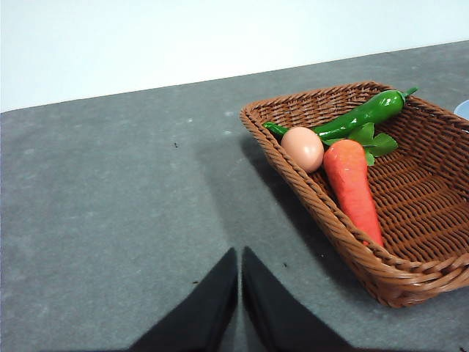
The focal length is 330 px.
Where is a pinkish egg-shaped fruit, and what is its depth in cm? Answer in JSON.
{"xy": [302, 148], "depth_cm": 34.7}
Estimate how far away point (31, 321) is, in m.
0.25
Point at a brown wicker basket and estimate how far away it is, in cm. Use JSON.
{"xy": [410, 241], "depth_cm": 27.4}
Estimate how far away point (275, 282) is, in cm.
9.1
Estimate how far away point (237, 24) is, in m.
0.67
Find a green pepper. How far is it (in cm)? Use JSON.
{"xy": [363, 116], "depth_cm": 39.3}
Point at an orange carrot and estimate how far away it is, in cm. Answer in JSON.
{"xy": [352, 187], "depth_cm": 29.0}
